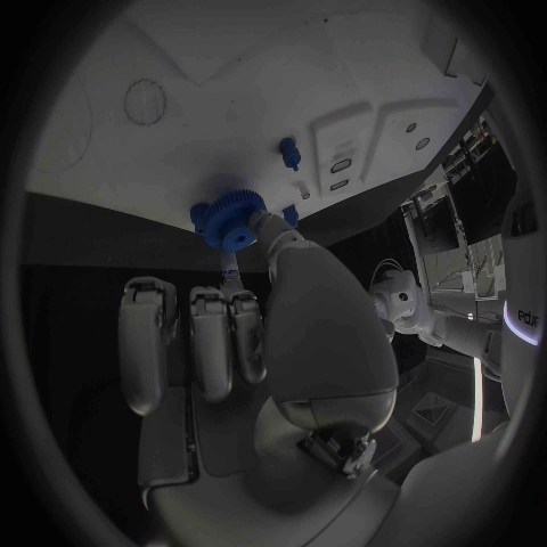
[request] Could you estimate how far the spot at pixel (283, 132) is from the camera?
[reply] That's 97 millimeters.
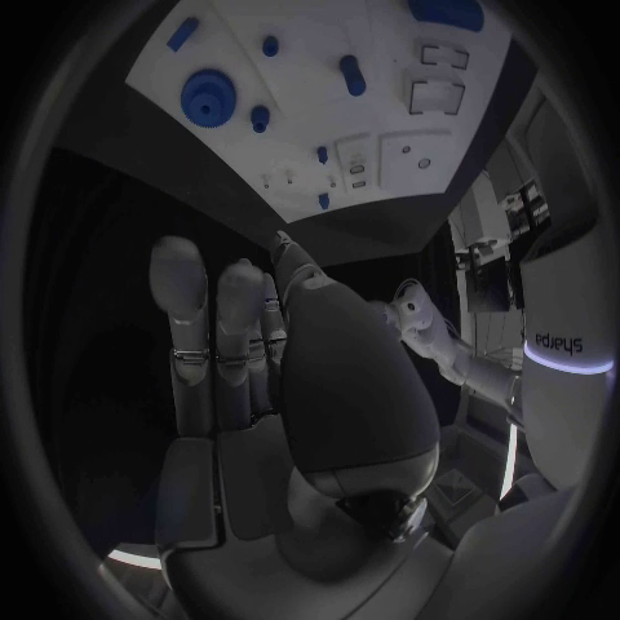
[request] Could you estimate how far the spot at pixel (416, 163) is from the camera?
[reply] That's 219 millimeters.
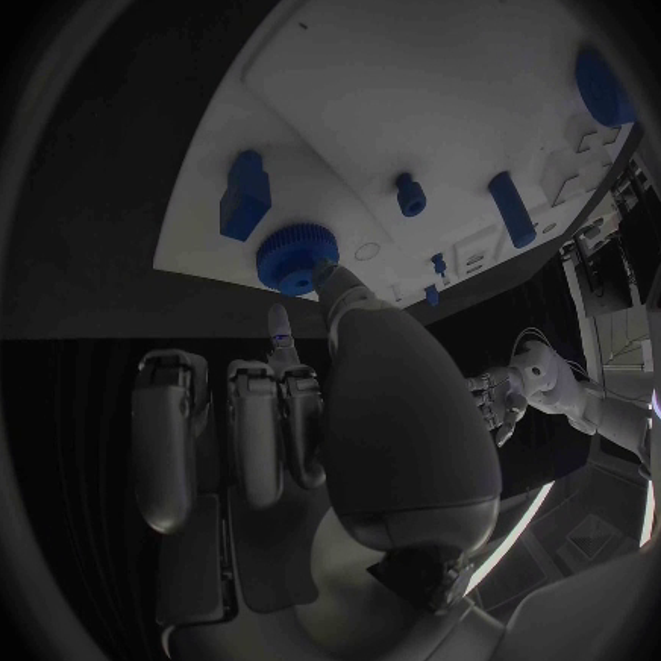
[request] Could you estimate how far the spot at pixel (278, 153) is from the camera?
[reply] That's 76 millimeters.
